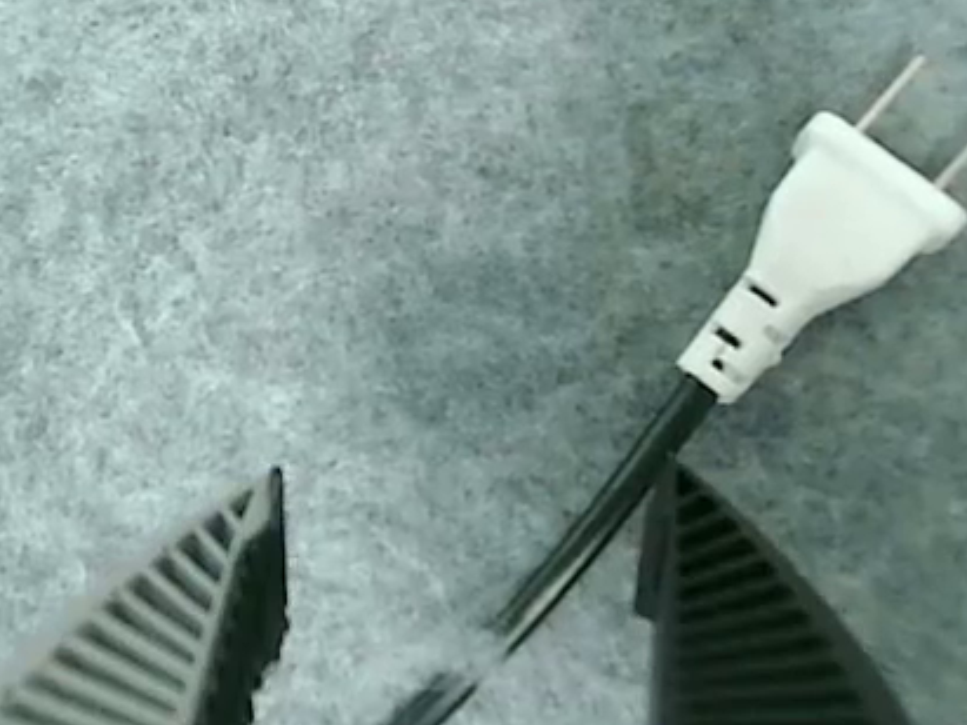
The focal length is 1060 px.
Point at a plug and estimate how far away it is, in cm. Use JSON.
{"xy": [852, 213], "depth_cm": 14.0}
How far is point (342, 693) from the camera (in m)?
0.160
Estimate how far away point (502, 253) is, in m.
0.160
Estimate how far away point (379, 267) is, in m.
0.163
